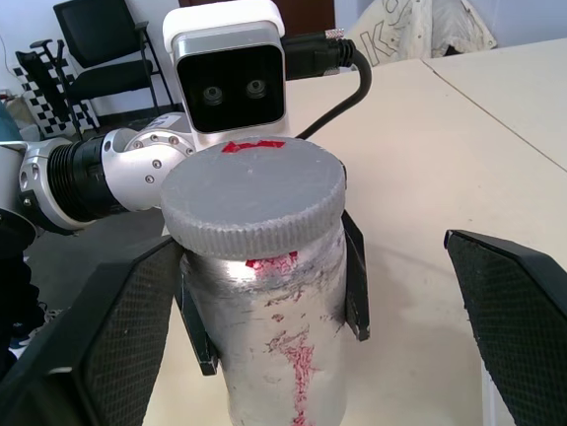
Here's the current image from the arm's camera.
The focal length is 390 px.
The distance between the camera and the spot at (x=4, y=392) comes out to 5.2 centimeters.
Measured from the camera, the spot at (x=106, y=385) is 6.1 centimeters away.
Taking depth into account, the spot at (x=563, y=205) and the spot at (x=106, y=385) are 38.7 centimeters apart.
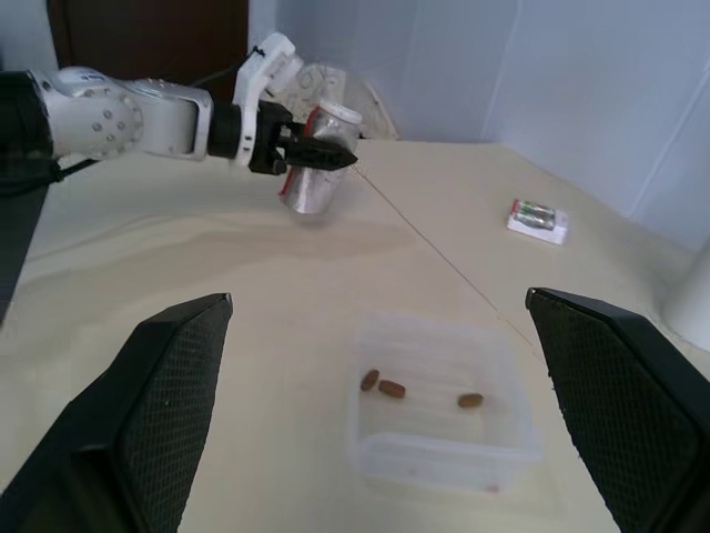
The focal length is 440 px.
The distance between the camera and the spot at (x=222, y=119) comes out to 37.0 centimeters.
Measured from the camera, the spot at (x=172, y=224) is 44.9 centimeters away.
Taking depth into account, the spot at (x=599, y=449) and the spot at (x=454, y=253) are 43.6 centimeters apart.
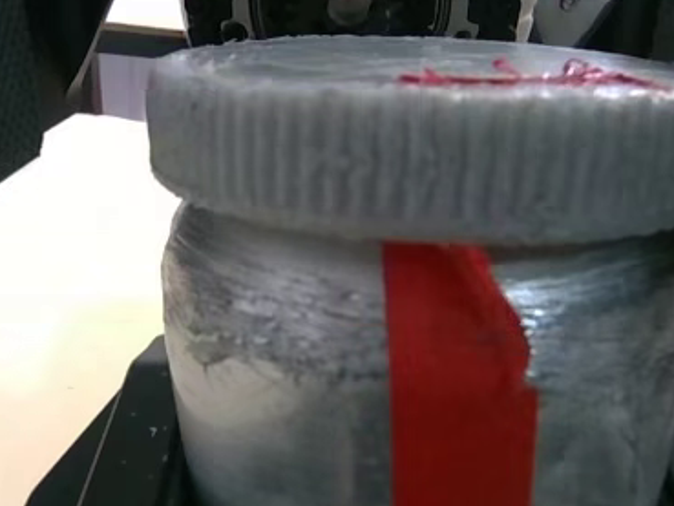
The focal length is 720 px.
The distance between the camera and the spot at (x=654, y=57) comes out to 7.5 centimeters.
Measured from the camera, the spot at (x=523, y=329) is 5.4 centimeters away.
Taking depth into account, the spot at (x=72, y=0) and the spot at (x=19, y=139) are 2.8 centimeters apart.
